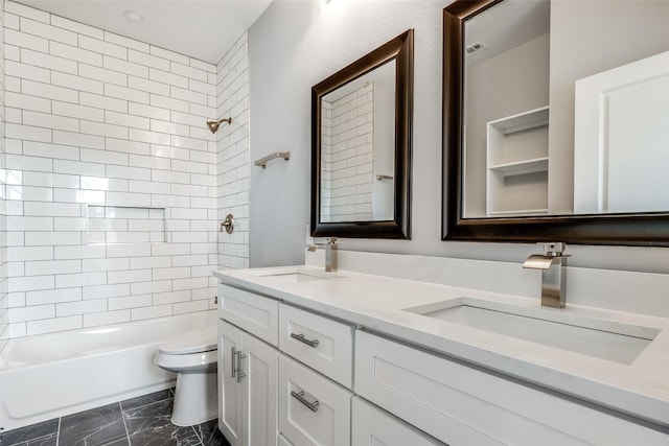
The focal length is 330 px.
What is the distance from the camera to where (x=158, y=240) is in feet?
9.06

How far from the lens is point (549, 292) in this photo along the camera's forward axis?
2.76 ft

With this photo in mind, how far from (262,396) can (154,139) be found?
2.35m

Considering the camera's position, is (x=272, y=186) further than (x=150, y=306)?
No

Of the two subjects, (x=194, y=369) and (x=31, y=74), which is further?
(x=31, y=74)

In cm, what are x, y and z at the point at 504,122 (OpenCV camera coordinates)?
(53, -32, 104)

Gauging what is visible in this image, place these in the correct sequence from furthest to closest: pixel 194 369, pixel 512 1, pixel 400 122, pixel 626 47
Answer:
pixel 194 369
pixel 400 122
pixel 512 1
pixel 626 47

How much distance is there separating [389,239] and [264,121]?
138 cm

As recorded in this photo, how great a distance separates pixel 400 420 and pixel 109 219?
2.66 meters

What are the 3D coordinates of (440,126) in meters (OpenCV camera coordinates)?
(0.38, -0.35, 1.20)

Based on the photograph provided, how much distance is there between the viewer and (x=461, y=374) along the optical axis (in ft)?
1.89

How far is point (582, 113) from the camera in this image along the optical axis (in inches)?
34.3

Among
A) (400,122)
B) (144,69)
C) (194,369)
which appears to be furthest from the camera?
(144,69)

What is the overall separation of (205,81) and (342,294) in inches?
109

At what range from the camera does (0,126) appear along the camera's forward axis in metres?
2.05

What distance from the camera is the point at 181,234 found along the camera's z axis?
2840mm

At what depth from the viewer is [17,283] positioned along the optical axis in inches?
86.4

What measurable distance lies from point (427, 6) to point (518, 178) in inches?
29.7

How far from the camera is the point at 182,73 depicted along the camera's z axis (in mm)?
2861

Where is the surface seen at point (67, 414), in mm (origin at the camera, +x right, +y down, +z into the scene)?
(-1576, 1129, 1958)

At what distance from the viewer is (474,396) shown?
560mm

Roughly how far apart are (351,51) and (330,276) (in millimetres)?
1077
